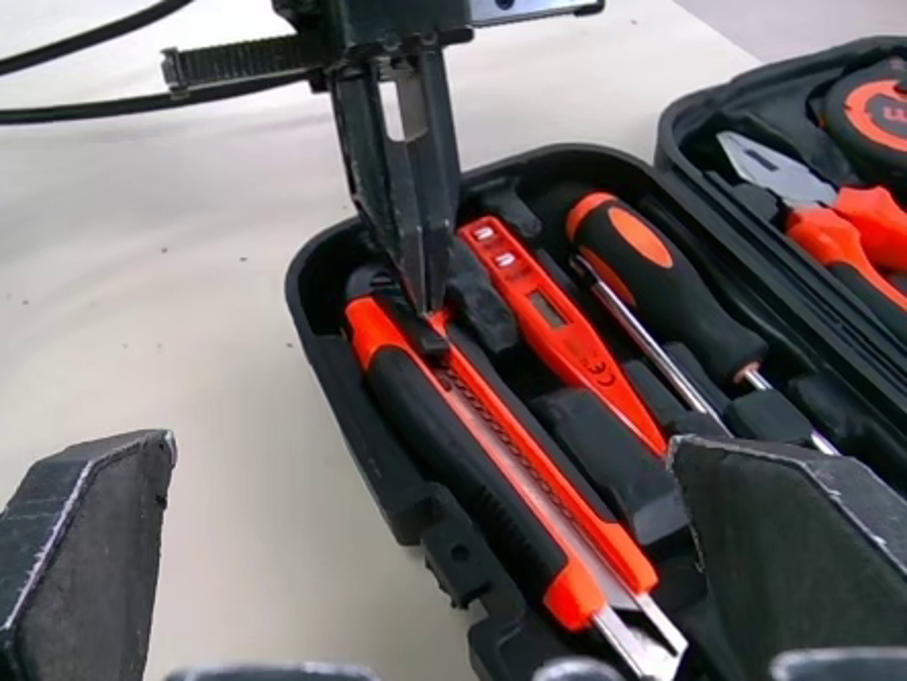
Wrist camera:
(1) camera to the handle seen at x=646, y=268 distance pls
(in inches) No need to be exact. Number only.
Solution: 10
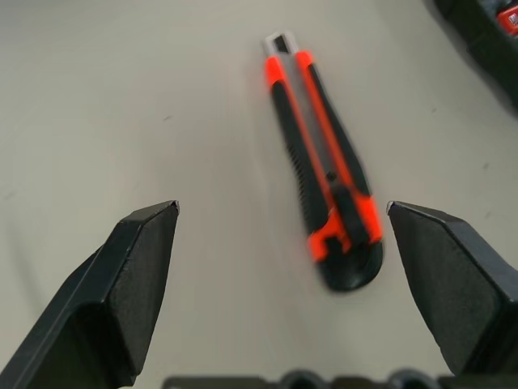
(2) camera to the orange-and-black utility knife seen at x=338, y=207 distance pls
(in inches) No need to be exact. Number only.
Solution: 6
